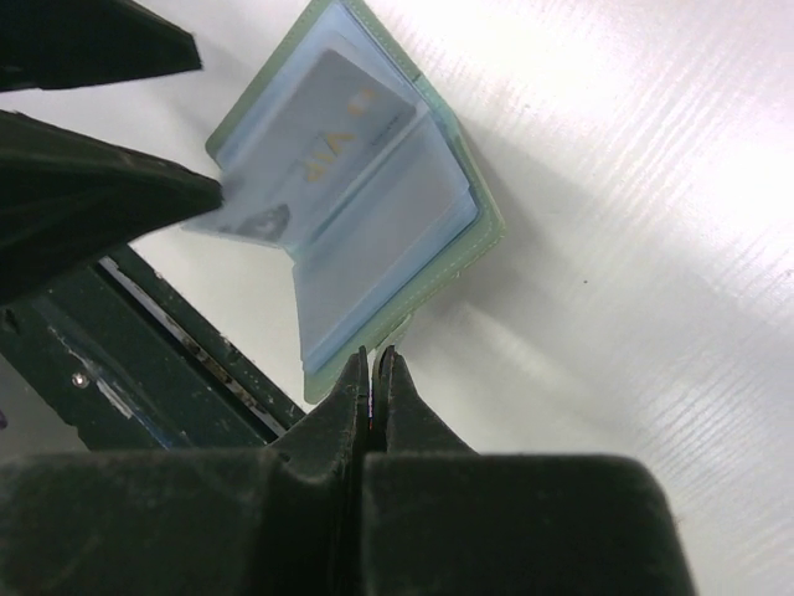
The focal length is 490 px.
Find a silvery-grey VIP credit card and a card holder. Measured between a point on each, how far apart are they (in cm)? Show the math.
Silvery-grey VIP credit card: pixel (340, 117), depth ≈ 16.9 cm
Card holder: pixel (340, 152), depth ≈ 18.3 cm
Gap in the image plane ≈ 0.8 cm
Depth gap = 18.3 - 16.9 = 1.4 cm
Total distance = sqrt(gap in the image plane^2 + depth gap^2) = sqrt(0.8^2 + 1.4^2) = 1.6 cm
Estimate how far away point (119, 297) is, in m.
0.308
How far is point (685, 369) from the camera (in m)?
0.180
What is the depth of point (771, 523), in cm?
17.8
